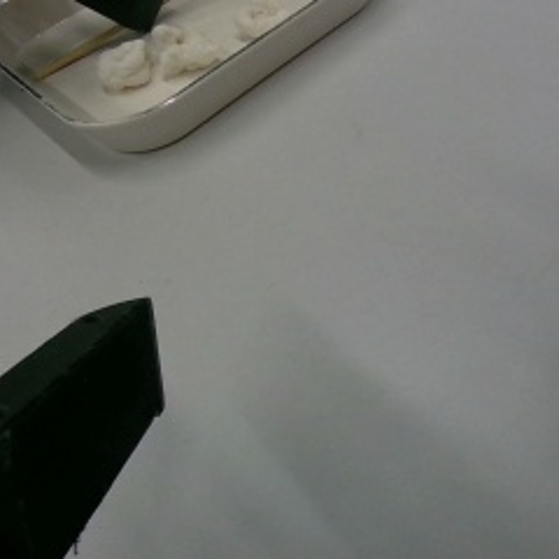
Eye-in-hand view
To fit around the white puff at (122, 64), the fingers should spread 0.020m.
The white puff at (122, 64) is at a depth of 0.197m.
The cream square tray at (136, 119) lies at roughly 0.166m from the camera.
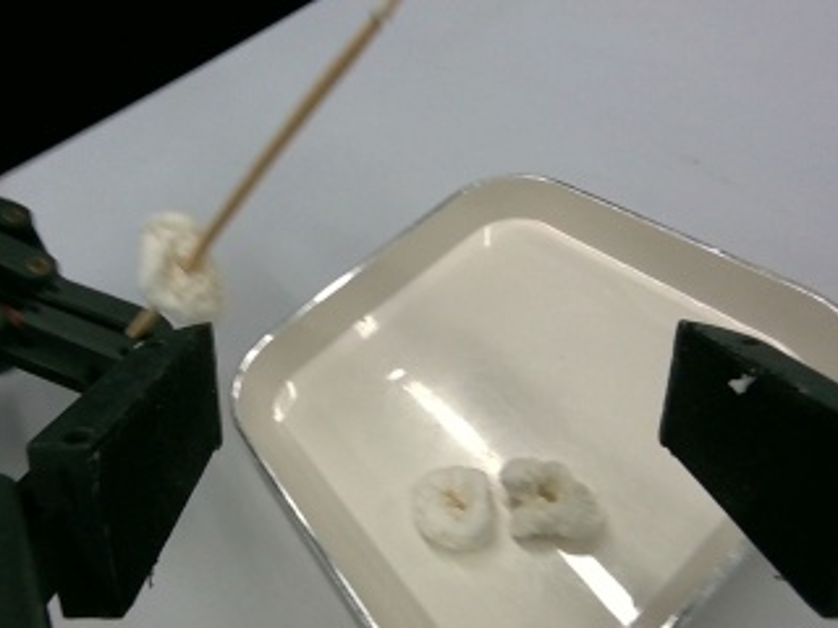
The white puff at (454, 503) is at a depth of 0.158m.
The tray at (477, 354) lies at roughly 0.200m from the camera.
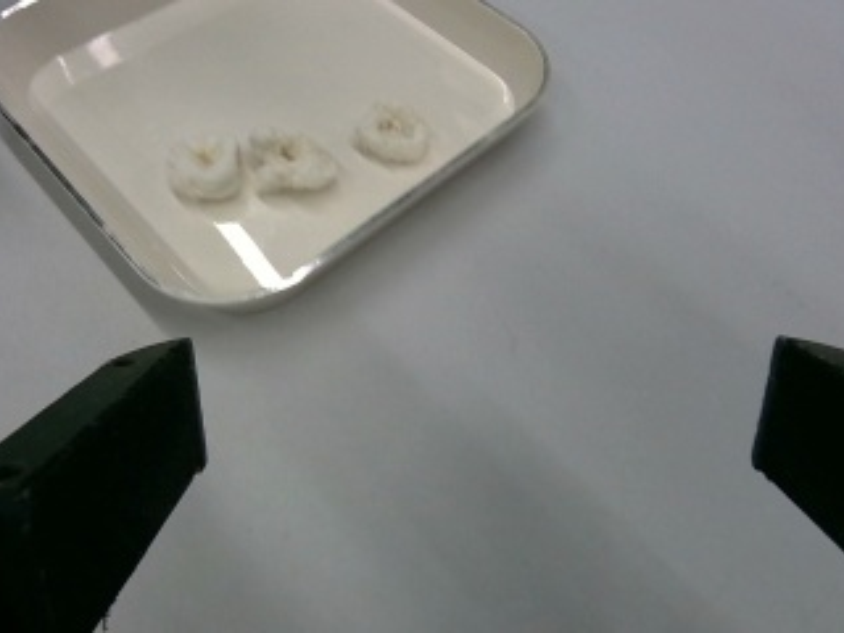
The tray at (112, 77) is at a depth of 0.203m.
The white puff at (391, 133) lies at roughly 0.185m from the camera.
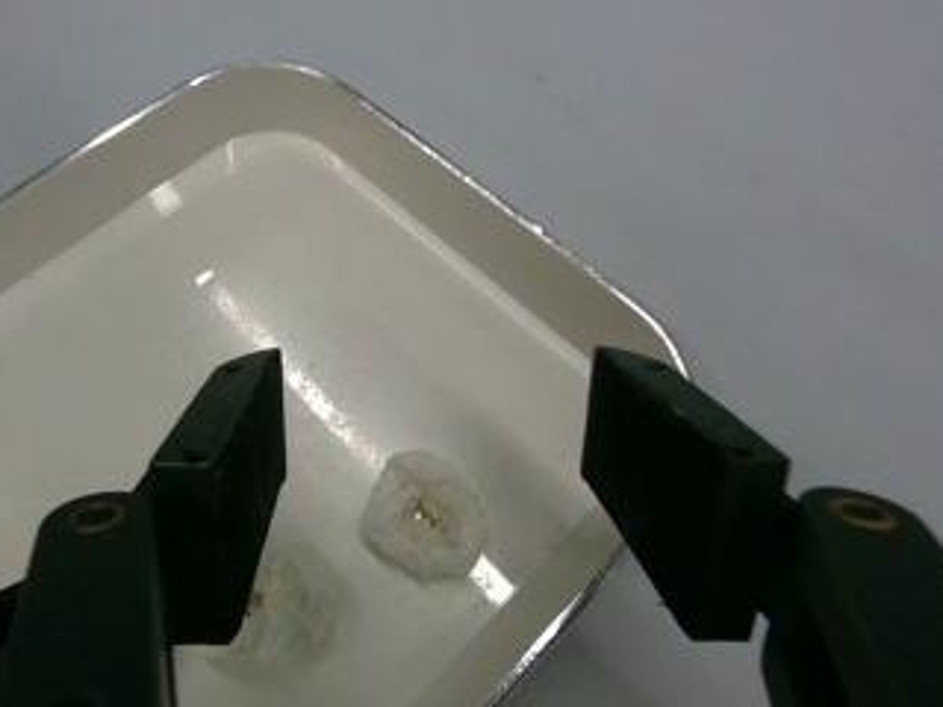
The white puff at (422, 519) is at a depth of 0.123m.
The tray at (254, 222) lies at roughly 0.167m from the camera.
